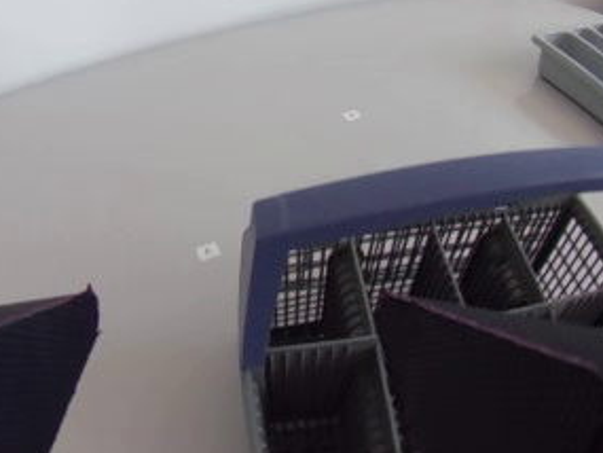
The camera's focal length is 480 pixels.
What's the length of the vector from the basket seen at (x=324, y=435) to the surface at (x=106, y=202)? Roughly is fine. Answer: approx. 29 cm
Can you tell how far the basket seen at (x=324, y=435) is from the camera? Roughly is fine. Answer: approx. 29 cm
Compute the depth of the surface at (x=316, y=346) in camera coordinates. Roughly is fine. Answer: approx. 22 cm
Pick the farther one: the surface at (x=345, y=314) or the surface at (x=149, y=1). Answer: the surface at (x=149, y=1)
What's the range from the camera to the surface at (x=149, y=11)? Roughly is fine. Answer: approx. 60 cm
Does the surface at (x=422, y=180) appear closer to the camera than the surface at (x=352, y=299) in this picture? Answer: yep
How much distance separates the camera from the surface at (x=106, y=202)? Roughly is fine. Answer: approx. 43 cm
